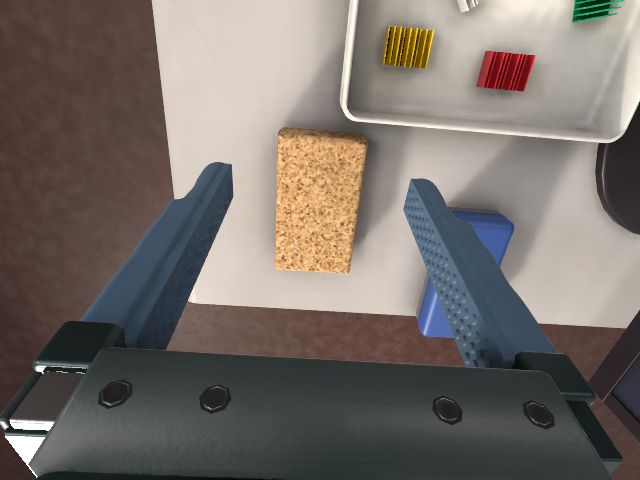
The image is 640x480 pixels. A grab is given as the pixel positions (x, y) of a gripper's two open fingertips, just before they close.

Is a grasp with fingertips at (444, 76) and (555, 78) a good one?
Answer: Yes

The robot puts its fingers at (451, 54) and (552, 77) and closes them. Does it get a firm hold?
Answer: Yes

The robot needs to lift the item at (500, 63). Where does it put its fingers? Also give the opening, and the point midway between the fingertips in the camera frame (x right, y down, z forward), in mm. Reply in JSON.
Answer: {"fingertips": [[500, 101], [506, 35]], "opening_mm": 41, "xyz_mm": [126, -117, 245]}

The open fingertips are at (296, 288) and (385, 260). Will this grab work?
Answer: No

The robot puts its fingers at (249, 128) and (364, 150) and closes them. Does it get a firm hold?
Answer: No

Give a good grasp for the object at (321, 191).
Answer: [[264, 196], [368, 202]]

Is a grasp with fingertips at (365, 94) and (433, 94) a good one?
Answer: No

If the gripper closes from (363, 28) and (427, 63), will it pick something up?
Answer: No

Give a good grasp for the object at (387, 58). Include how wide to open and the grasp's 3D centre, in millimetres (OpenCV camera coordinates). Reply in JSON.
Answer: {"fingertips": [[398, 83], [411, 7]], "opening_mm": 45, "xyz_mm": [56, -128, 238]}

